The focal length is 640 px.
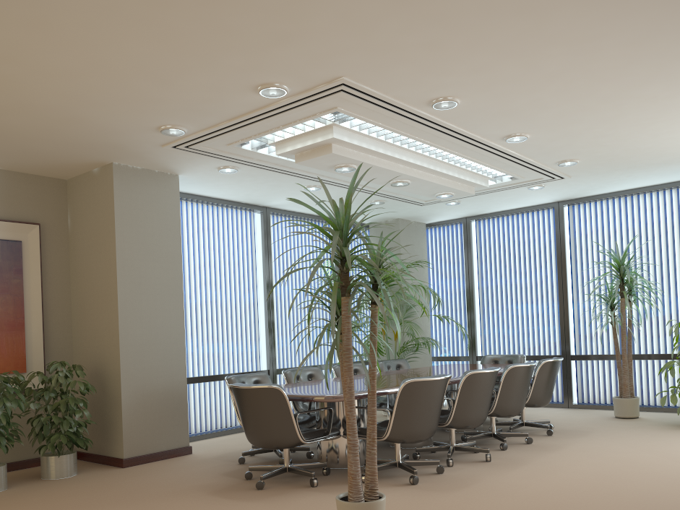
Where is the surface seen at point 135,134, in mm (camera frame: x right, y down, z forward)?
(-1782, -1039, 5680)

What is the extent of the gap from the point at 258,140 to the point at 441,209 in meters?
4.39

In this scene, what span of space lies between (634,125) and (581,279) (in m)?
3.67

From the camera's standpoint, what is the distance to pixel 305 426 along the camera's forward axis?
6.09 metres

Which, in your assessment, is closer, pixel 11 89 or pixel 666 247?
pixel 11 89

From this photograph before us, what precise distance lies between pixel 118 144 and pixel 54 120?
74 cm

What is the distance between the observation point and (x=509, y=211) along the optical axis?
10.0 meters

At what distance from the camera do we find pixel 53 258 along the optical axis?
6812mm

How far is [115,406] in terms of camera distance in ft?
20.5

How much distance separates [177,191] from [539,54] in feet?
13.4

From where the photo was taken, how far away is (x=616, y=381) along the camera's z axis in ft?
29.3

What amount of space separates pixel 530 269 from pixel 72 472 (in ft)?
23.1

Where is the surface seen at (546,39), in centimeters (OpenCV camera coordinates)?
(131, -136, 422)

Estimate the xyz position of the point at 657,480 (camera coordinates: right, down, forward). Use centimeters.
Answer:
(244, 173, 475)

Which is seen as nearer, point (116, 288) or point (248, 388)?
point (248, 388)

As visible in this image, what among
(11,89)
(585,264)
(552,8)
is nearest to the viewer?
(552,8)

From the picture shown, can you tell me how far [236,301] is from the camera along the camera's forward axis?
8460mm

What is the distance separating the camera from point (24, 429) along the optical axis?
631cm

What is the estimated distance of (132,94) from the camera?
480 cm

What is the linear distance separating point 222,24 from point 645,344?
737 centimetres

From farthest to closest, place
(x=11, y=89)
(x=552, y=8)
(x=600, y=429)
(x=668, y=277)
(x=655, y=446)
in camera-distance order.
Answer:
(x=668, y=277) > (x=600, y=429) > (x=655, y=446) > (x=11, y=89) > (x=552, y=8)

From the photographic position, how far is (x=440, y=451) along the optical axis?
19.4 feet

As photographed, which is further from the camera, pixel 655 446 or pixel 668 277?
pixel 668 277
